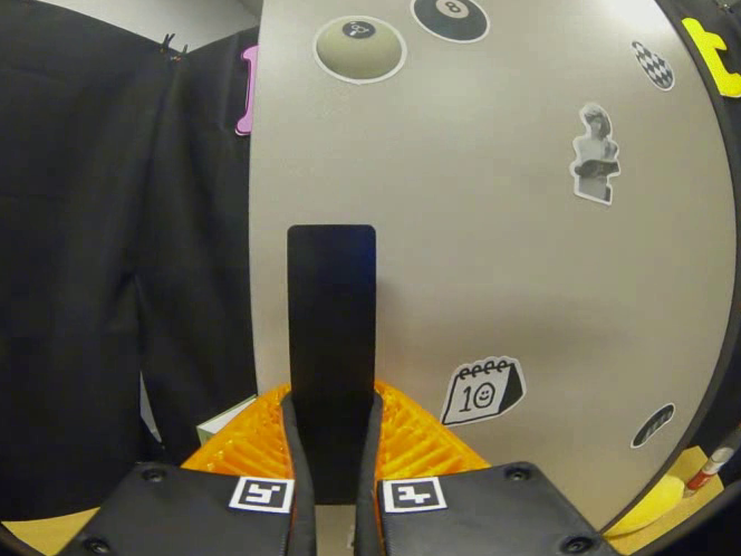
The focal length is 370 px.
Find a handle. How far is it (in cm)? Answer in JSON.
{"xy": [333, 322], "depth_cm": 13.6}
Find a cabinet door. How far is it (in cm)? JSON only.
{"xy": [500, 245], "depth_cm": 17.7}
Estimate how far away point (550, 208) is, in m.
0.18
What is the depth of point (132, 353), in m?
0.82
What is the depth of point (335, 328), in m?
0.14
